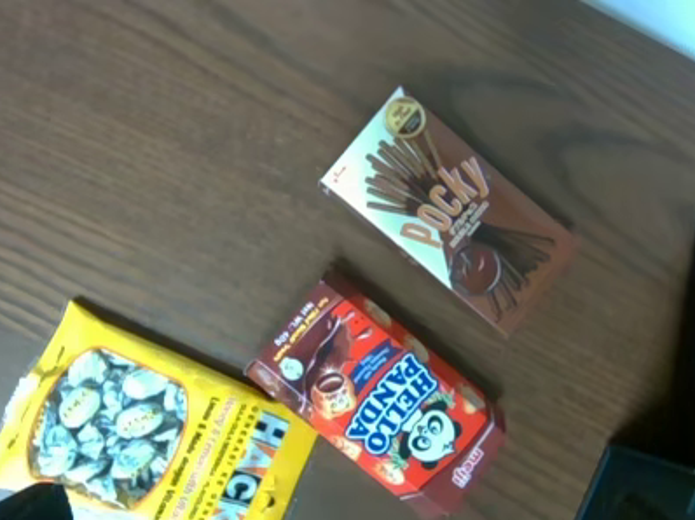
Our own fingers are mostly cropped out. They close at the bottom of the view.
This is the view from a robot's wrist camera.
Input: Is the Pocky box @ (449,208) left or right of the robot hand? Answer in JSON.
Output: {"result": "right"}
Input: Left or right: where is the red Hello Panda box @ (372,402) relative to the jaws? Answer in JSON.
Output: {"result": "right"}
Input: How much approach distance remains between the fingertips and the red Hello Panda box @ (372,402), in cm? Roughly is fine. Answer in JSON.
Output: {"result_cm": 19}
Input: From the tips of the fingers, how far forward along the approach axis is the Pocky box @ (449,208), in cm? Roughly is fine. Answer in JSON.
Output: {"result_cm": 26}
